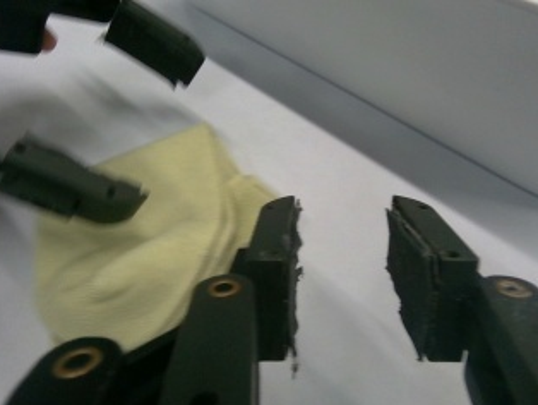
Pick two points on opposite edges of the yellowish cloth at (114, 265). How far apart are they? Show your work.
True size ≈ 9.1 cm
Edges: (47, 324), (231, 165)
Size in pixels = √((231 − 47)² + (324 − 165)²) = 243 px
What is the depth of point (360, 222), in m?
0.161
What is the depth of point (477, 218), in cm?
15.8
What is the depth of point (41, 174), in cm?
11.0
